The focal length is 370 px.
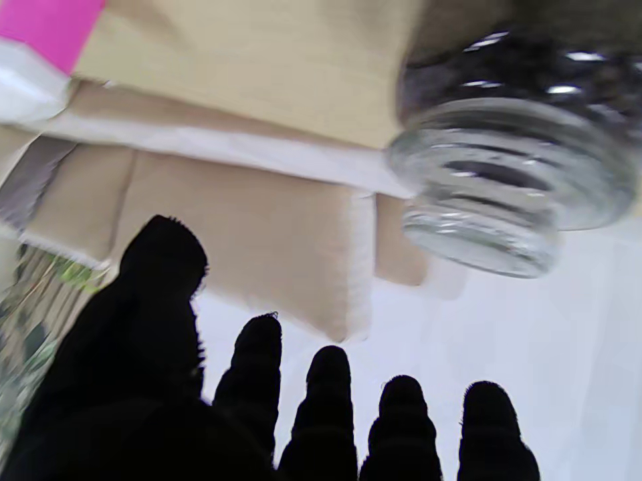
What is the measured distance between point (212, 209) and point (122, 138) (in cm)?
24.7

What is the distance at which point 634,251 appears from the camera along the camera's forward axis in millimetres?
418

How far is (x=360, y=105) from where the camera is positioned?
1.421ft

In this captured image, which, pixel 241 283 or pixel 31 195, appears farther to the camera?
pixel 31 195

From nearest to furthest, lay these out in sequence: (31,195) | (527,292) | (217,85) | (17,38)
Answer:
(17,38) < (527,292) < (217,85) < (31,195)

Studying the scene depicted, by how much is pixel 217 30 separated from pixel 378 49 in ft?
0.608

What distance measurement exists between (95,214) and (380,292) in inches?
18.59

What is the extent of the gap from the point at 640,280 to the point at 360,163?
1.187 feet

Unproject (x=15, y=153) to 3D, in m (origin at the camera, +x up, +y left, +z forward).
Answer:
(0.175, 0.620, 0.736)

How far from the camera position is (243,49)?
41.4cm

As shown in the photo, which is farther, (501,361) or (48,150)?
(48,150)

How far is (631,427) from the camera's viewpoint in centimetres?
37.2

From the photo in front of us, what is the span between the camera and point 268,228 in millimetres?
514

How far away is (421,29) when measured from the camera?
287mm

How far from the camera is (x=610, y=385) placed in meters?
0.386

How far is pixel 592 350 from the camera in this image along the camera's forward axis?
0.398 meters

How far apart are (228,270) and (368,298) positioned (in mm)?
198

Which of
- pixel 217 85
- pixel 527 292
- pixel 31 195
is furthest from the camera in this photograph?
pixel 31 195

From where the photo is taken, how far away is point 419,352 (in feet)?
1.408

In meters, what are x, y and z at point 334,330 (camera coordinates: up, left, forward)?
(-0.112, -0.016, 0.452)

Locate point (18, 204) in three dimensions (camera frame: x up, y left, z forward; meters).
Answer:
(0.065, 0.551, 0.661)

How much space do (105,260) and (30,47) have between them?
0.305 m

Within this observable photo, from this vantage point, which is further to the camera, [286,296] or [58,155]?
[58,155]
